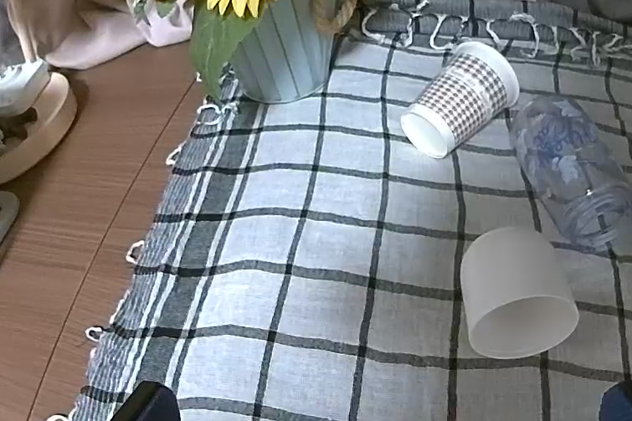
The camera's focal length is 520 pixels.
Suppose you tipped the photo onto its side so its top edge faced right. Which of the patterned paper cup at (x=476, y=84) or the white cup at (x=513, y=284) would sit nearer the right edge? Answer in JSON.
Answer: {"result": "the patterned paper cup"}
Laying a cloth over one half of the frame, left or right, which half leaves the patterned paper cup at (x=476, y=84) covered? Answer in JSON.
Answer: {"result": "right"}
